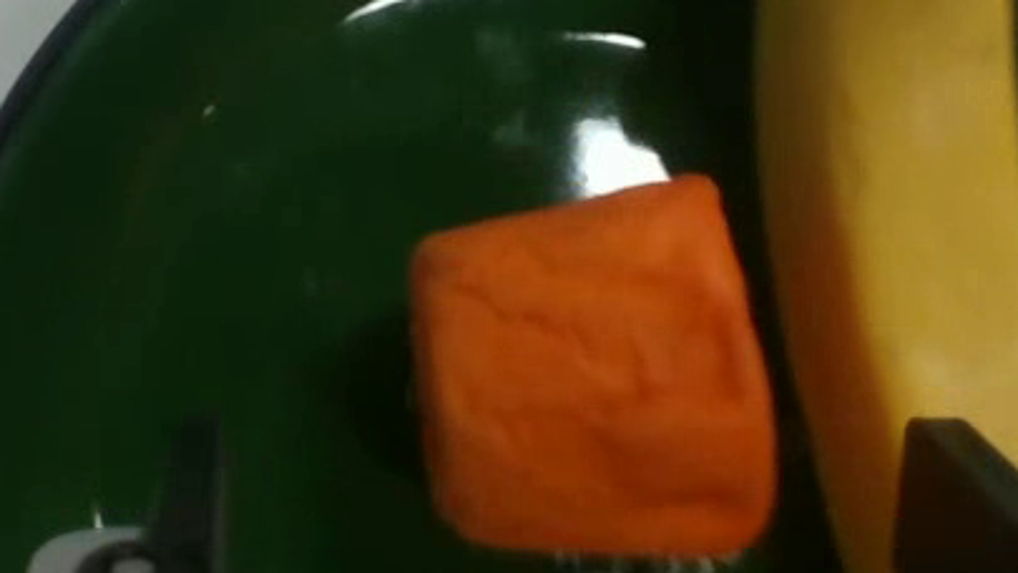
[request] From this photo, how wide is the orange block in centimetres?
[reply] 5
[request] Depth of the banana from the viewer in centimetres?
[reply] 24
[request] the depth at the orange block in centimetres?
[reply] 22
